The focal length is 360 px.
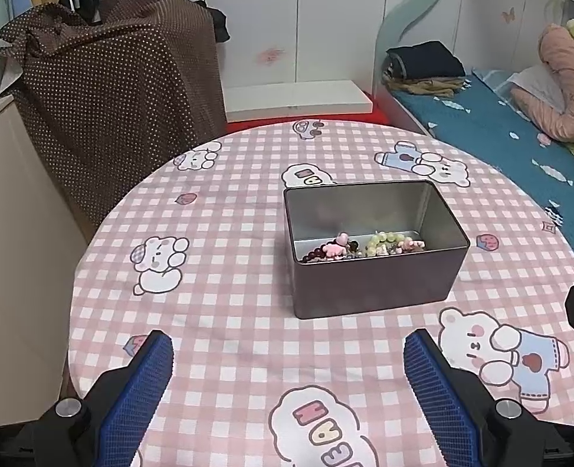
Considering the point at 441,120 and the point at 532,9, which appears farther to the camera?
the point at 532,9

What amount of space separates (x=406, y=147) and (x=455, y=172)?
3.30 inches

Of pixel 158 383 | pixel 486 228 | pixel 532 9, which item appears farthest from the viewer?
pixel 532 9

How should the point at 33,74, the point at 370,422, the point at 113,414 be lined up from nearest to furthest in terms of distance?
the point at 113,414 < the point at 370,422 < the point at 33,74

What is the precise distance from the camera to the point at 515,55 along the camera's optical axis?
5.028 feet

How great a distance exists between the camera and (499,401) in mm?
71

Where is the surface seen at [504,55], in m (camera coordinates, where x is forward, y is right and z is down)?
(1.539, 1.168, -0.969)

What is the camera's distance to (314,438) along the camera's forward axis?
224 millimetres

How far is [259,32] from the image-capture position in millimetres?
1446

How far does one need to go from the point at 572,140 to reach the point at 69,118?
173.5 cm

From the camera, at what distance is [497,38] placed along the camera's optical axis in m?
1.477

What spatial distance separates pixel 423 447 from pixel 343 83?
1638 millimetres

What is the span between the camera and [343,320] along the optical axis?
300mm

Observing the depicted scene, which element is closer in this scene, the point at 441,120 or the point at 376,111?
the point at 441,120

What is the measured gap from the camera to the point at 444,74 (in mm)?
1372

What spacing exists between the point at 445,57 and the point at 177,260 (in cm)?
150.3

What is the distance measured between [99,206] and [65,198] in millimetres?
136

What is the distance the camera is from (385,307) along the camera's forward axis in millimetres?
302

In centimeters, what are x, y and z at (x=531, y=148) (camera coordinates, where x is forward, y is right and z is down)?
(110.3, 90.1, -31.9)

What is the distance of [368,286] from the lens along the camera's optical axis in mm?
278

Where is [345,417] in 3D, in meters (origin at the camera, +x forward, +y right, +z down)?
(0.235, 0.041, 0.131)

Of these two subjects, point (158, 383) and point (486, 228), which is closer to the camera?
point (158, 383)

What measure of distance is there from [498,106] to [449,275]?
4.850 feet
